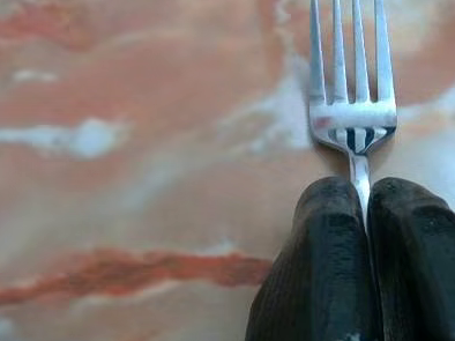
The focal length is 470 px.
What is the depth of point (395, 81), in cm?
13.5
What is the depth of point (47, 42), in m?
0.175
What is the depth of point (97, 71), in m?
0.158
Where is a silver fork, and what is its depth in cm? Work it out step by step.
Location: (353, 127)
Opposite edges: (310, 105), (394, 105)
Size in pixels = 394 - 310 = 84 px
True size ≈ 2.3 cm
Distance = focal length × true size / size in pixels = 470 × 2.3 / 84 = 12.9 cm
